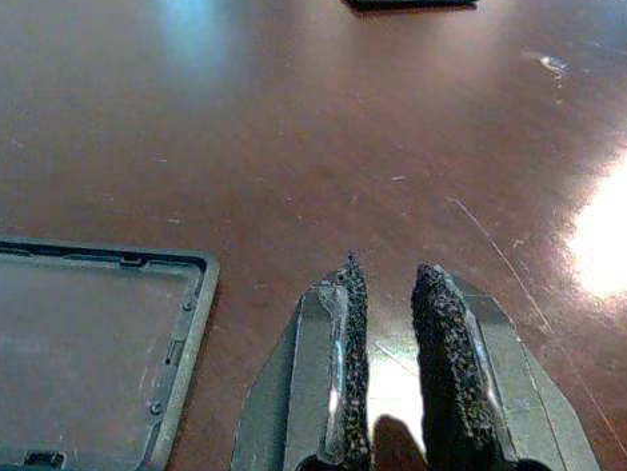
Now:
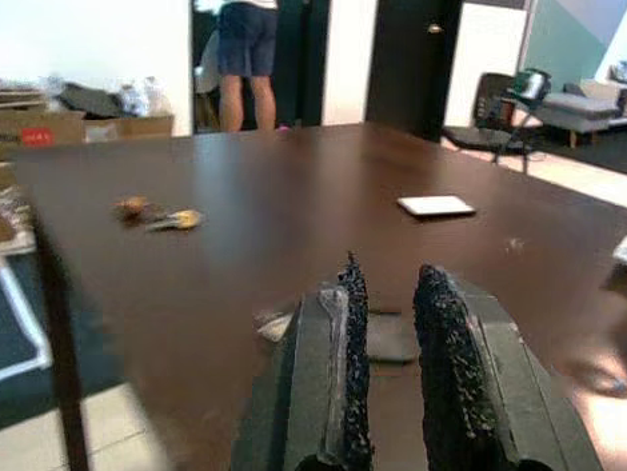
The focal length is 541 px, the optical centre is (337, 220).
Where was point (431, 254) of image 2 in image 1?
[379, 66]
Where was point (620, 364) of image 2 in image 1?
out of view
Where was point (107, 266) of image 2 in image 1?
out of view
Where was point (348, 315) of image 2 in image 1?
on the gripper
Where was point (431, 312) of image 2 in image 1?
on the gripper
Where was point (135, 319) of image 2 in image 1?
out of view
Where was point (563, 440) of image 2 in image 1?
on the gripper
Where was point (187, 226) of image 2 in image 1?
out of view
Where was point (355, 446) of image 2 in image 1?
on the gripper
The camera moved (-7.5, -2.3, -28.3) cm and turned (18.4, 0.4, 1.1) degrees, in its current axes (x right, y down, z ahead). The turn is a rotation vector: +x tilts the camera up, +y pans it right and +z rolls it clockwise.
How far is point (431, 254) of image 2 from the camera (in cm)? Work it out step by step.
Same point in image 1: (379, 66)
Lens distortion: small
With the camera's turn undone = (379, 66) rotated by (-18.4, -0.4, -1.1) degrees = (372, 243)
Parallax in x = 372 - 431 = -59 px
Pixels from centre = 372 - 337 = 35 px
Depth = (focal length * move right - pixels from centre * move ahead) / parallax = (541 * (-7.5) - 35 * (-28.3)) / (-59) = (-4057.5 - (-990.5)) / (-59) = -3067 / (-59) = 52.0 cm
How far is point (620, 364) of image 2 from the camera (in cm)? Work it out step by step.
Same point in image 1: out of view, so can't triangulate
Estimated depth: about 37.0 cm
